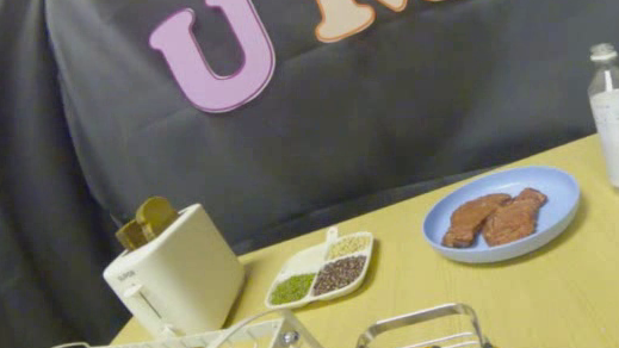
Which is the more distant of the spot at (377,311) and the spot at (166,254)?
1. the spot at (166,254) 2. the spot at (377,311)
1
From the camera, how far is the spot at (266,117)?
1. 1330 mm 2. 867 mm
2
From the camera, how far is the spot at (183,171)?
1. 6187 mm 2. 980 mm 3. 1811 mm 4. 3348 mm
2
